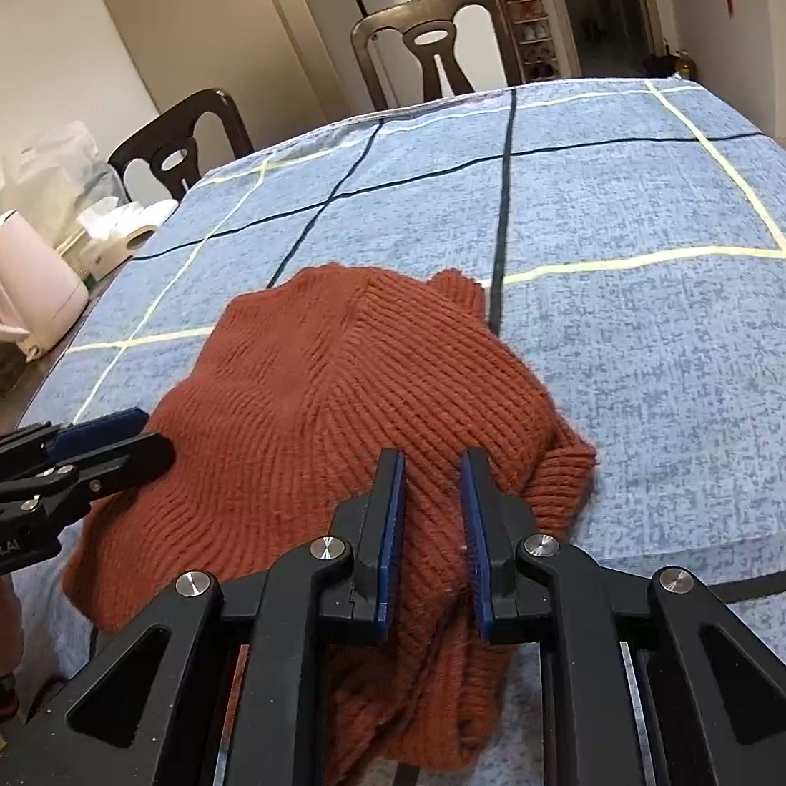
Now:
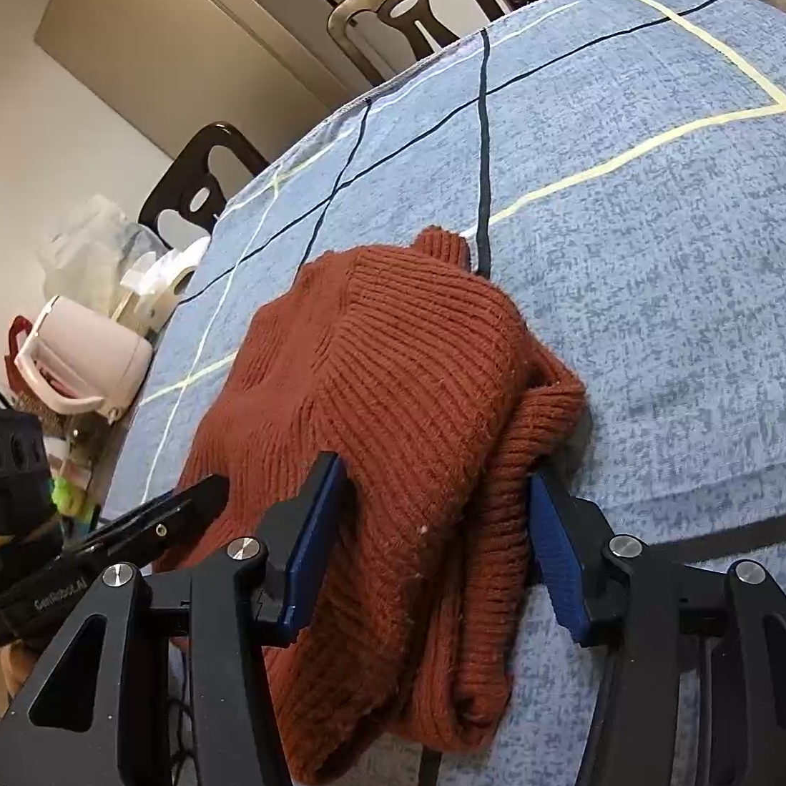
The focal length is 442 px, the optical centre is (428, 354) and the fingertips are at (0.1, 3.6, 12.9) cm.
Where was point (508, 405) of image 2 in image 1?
[532, 460]
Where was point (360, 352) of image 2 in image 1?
[371, 374]
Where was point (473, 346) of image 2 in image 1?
[499, 400]
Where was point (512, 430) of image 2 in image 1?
[535, 485]
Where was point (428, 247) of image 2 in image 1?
[447, 289]
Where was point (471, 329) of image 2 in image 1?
[497, 383]
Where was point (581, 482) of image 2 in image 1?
[578, 533]
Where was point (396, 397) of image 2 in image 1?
[416, 428]
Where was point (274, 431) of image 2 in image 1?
[266, 429]
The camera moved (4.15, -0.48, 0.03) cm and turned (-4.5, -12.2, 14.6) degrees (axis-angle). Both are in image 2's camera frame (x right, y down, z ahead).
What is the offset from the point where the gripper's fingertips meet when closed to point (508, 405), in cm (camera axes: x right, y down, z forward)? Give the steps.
Same point in image 1: (532, 460)
Lens distortion: small
Without the rotation = (532, 460) rotated by (4.5, 12.2, -14.6) degrees = (656, 387)
Shift in x = 656 - 508 = 148 px
Pixels from centre = 656 - 428 = 228 px
Depth = (focal length × move right - pixels from centre × move ahead) / shift = (442 × 4.15 - 228 × 0.03) / 148 = (1834.3 - 6.84) / 148 = 1827.46 / 148 = 12.3 cm
Right of the camera = (x - centre x) × depth / focal length = (508 - 428) × 12.3 / 442 = 2.2 cm
Down from the camera = (y - centre y) × depth / focal length = (405 - 354) × 12.3 / 442 = 1.4 cm
Offset = (right, down, depth) - fingertips = (2.2, 1.4, 12.3) - (0.1, 3.6, 12.9) = (2.1, -2.2, -0.6) cm
Between the fingers? no
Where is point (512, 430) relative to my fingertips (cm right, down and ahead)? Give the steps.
Same point in image 1: (535, 485)
Lens distortion: small
Without the rotation = (535, 485) rotated by (4.5, 12.2, -14.6) degrees = (666, 412)
Shift in x = 666 - 512 = 154 px
Pixels from centre = 666 - 428 = 238 px
Depth = (focal length × move right - pixels from centre × move ahead) / shift = (442 × 4.15 - 238 × 0.03) / 154 = (1834.3 - 7.14) / 154 = 1827.16 / 154 = 11.9 cm
Right of the camera = (x - centre x) × depth / focal length = (512 - 428) × 11.9 / 442 = 2.3 cm
Down from the camera = (y - centre y) × depth / focal length = (430 - 354) × 11.9 / 442 = 2.0 cm
Offset = (right, down, depth) - fingertips = (2.3, 2.0, 11.9) - (0.1, 3.6, 12.9) = (2.2, -1.6, -1.0) cm
Between the fingers? maybe
